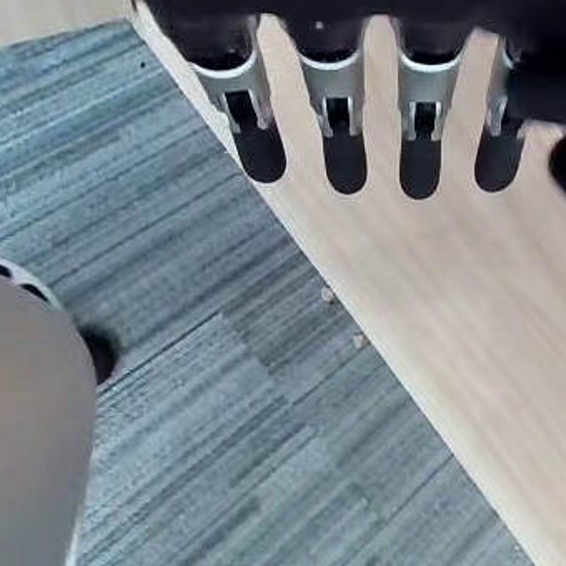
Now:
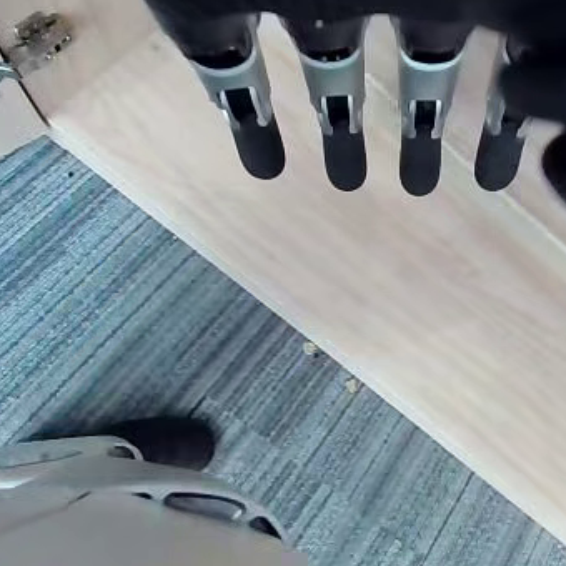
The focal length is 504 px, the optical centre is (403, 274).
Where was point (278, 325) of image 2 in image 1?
[303, 264]
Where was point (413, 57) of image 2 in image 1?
on the gripper
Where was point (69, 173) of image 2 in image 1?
[141, 64]
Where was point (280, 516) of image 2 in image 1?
[259, 445]
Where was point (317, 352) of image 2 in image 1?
[333, 299]
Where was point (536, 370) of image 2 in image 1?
[539, 372]
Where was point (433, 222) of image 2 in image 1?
[477, 203]
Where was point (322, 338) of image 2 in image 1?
[340, 287]
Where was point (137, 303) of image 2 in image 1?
[174, 206]
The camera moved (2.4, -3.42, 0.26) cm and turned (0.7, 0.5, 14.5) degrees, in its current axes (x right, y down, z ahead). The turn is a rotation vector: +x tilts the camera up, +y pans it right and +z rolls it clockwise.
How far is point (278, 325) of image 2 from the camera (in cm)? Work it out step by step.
Match in image 1: (303, 264)
Lens distortion: small
Corrected for the turn = (303, 264) rotated by (-0.7, -0.5, -14.5) degrees = (300, 296)
Parallax in y = 296 − 325 = -29 px
Pixels from centre = 296 − 274 = 22 px
Depth = (focal length × move down − pixels from centre × move ahead) / parallax = (504 × (-3.42) − 22 × 0.26) / (-29) = (-1723.68 − 5.72) / (-29) = -1729.4 / (-29) = 59.6 cm
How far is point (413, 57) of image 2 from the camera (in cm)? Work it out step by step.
Match in image 1: it moves with the camera, so can't triangulate
Estimated depth ≈ 13.3 cm
